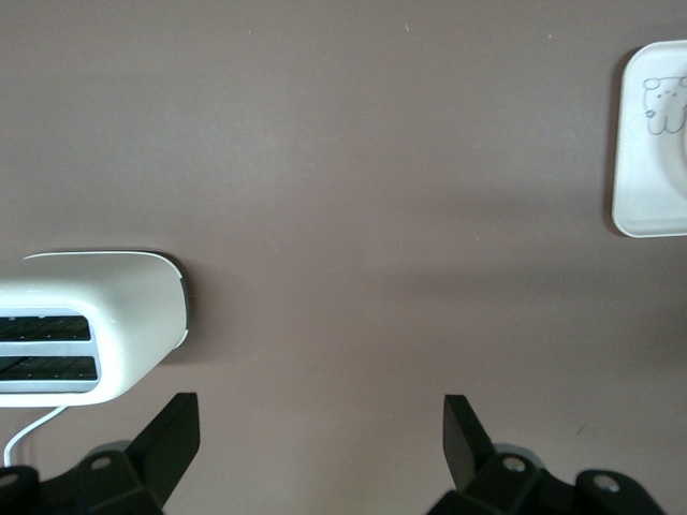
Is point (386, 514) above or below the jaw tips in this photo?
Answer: Point (386, 514) appears below the jaw tips in the photo.
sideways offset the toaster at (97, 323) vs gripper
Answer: Roughly 8.9 inches left.
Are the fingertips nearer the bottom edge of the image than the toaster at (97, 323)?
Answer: Yes.
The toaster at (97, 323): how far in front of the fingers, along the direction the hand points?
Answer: The toaster at (97, 323) is 8.8 inches ahead.
